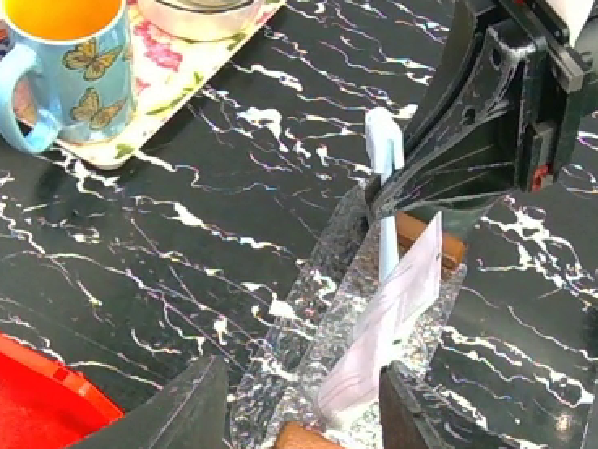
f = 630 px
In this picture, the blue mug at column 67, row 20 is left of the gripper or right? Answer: left
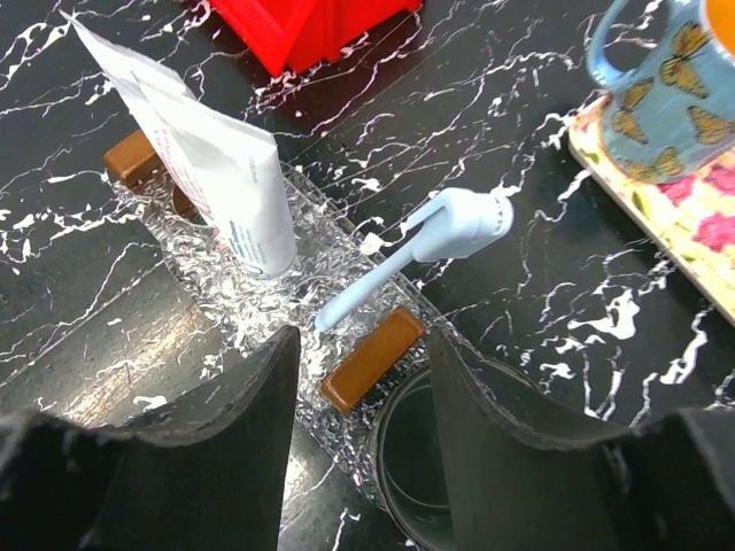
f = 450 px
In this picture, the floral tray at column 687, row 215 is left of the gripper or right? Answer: right
